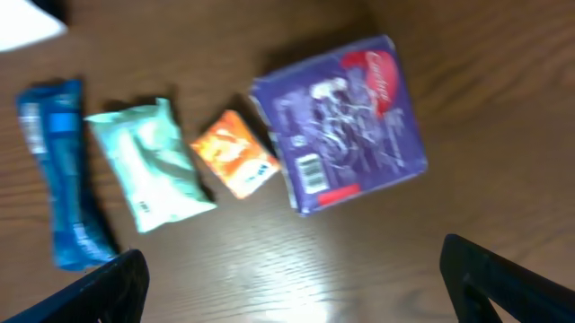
How far does the camera sit from the purple package at x=341, y=121?
A) 46.6 centimetres B) 24.4 centimetres
=> B
From where the camera stands, is the surface at x=229, y=24 or the surface at x=547, y=281 closer?
A) the surface at x=547, y=281 B) the surface at x=229, y=24
=> A
I want to know how far the surface at x=384, y=78 is from the camera.
A) 24.1 centimetres B) 37.6 centimetres C) 91.6 centimetres D) 58.6 centimetres
=> A
Range to the surface at x=325, y=90?
A) 16.0 centimetres B) 24.1 centimetres
=> B
Not the pixel distance, the real one: how far is the purple package at x=341, y=121 from the surface at x=366, y=88?
A) 3.4 centimetres B) 0.8 centimetres C) 1.7 centimetres
=> A
The surface at x=132, y=248 is how far from the camera?
A) 32.3 centimetres B) 18.6 centimetres C) 10.7 centimetres D) 6.2 centimetres
=> A
